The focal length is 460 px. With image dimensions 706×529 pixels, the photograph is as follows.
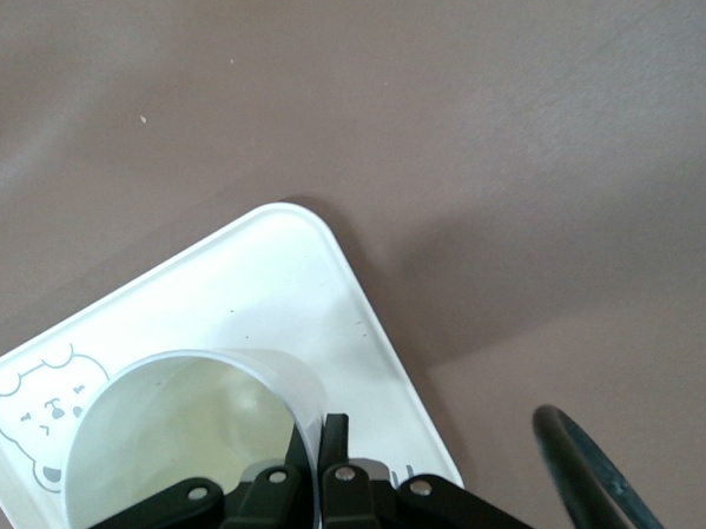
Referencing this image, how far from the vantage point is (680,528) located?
25.5 cm

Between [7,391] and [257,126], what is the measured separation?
25.9cm

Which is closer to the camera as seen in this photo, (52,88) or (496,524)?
(496,524)

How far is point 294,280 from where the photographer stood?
0.268m

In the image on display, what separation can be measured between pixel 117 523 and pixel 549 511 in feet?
0.837

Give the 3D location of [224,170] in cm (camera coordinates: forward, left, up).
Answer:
(26.8, 7.5, 5.5)

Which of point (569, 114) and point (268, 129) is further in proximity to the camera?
point (268, 129)

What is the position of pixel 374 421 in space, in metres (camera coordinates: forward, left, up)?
(0.273, -0.013, -0.095)

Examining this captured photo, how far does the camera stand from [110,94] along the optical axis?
272mm

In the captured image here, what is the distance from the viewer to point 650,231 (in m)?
0.235

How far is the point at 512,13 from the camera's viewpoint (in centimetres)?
23.1

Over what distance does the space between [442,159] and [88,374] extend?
10.51 inches

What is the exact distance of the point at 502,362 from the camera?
258 mm

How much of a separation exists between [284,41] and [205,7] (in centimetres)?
5.0

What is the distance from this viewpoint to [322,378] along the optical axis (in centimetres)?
27.5

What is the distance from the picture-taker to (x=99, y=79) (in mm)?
272

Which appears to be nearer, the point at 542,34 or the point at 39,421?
the point at 542,34

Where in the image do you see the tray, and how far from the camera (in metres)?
[268, 295], 0.272 metres
